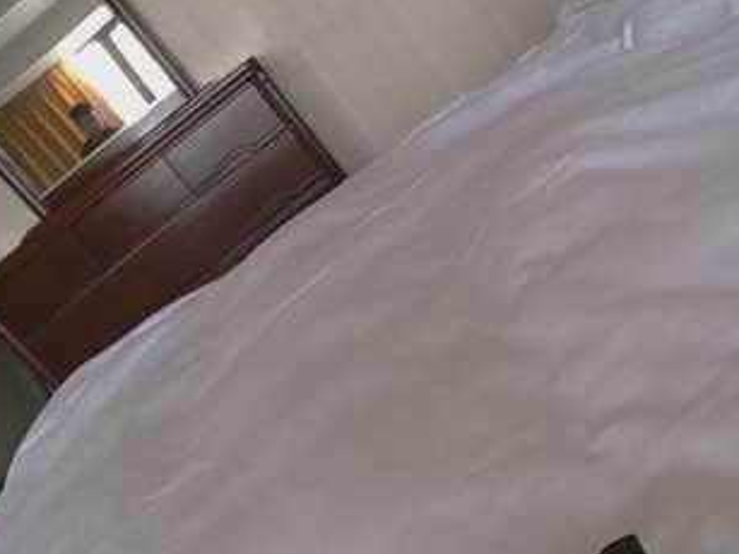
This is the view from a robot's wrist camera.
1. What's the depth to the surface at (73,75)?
It's about 327.9 centimeters away.
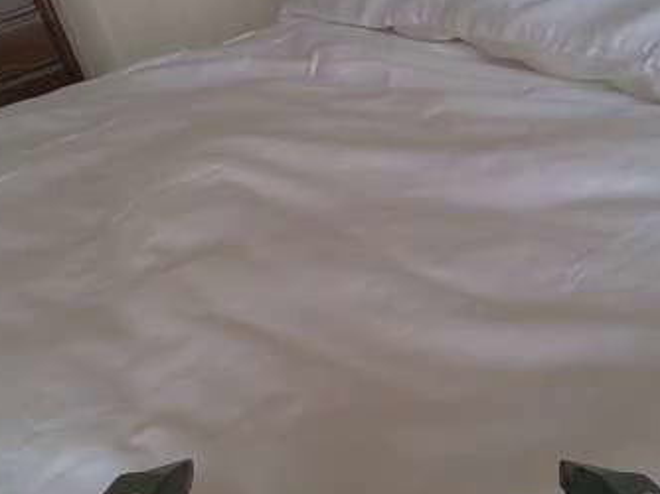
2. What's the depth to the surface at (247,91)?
It's about 96.2 centimeters away.
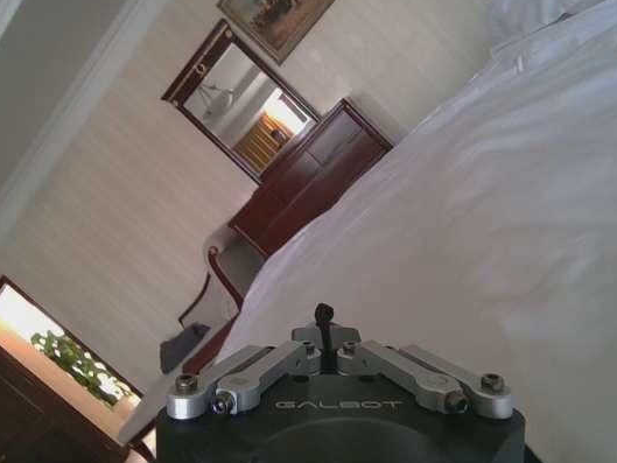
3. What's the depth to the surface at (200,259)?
It's about 378.5 centimeters away.
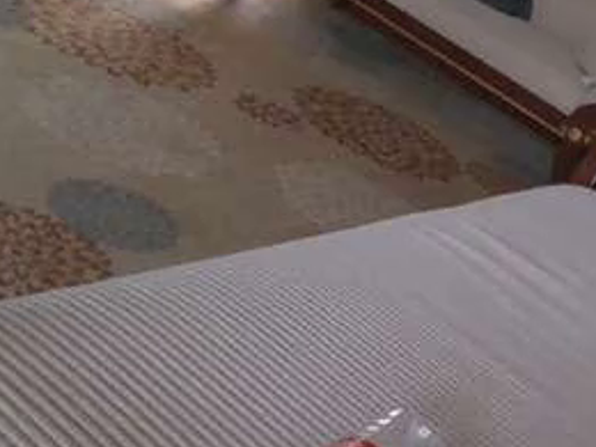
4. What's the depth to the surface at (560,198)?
It's about 144.6 centimeters away.
